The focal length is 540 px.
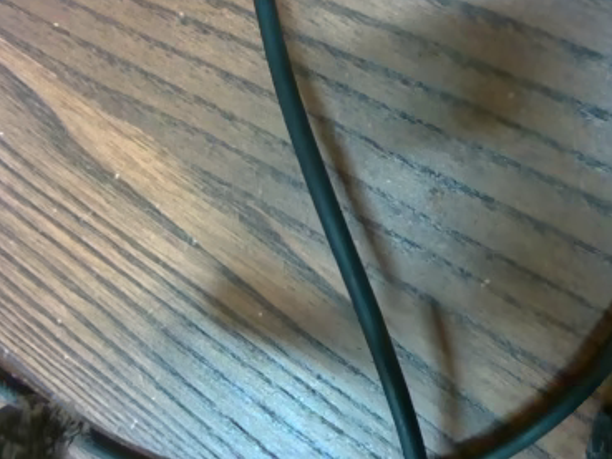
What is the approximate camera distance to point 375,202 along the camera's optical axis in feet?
0.343

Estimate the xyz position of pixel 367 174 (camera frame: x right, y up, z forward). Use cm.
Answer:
(1.2, 1.1, 10.4)

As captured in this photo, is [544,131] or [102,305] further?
[102,305]

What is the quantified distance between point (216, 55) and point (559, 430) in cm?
10.0

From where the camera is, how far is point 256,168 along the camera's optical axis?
0.368 feet

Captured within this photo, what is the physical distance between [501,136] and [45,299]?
4.51 inches

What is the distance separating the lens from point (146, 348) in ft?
0.425

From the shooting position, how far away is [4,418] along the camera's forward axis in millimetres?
82

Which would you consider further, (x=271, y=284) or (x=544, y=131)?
(x=271, y=284)

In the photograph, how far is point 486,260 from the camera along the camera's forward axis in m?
0.099

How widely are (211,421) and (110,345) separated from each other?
0.103 feet

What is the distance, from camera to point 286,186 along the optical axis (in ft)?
0.363

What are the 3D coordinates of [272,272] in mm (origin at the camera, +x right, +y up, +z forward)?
(-7, -9, 115)

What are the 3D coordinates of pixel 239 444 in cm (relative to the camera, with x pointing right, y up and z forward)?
(-1.5, -5.0, 12.4)

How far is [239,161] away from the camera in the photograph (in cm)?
11.3

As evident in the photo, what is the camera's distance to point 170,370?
12.8 centimetres

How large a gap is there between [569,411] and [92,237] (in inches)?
4.30

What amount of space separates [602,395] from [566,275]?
0.023m

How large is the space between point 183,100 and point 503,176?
0.067 meters

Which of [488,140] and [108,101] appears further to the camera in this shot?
[108,101]

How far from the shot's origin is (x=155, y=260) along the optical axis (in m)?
0.124
